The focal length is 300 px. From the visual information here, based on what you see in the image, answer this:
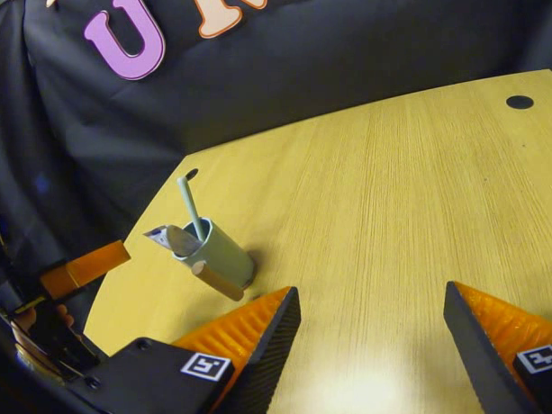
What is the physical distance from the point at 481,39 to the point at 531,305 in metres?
0.612

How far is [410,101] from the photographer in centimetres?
53.3

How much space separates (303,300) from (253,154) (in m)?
0.453

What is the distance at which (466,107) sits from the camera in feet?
1.380

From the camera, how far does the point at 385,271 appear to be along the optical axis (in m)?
0.308

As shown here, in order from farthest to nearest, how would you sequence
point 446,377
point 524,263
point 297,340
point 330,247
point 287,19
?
1. point 287,19
2. point 330,247
3. point 297,340
4. point 524,263
5. point 446,377

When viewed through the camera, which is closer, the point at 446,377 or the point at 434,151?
the point at 446,377

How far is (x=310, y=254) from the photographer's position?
0.390 m

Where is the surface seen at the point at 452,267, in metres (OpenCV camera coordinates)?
(0.182, 0.081, 0.262)

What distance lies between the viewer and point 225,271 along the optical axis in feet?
1.219

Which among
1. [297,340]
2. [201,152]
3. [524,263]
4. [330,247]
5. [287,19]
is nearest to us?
[524,263]

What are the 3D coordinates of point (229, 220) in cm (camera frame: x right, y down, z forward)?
(-9.1, 3.1, 54.7)

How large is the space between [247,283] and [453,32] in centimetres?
67.4

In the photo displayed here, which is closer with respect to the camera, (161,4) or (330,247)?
(330,247)

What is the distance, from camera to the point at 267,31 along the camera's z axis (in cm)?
54.8

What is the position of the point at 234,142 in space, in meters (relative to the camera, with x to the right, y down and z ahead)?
(-0.127, -0.205, 0.821)

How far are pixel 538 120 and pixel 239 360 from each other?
52.9cm

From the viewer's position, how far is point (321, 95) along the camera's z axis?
0.642 metres

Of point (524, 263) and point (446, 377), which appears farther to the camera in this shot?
point (524, 263)

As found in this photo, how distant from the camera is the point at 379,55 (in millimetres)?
520

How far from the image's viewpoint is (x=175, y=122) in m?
0.824

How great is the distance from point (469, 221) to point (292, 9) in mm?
591

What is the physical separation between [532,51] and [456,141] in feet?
1.319
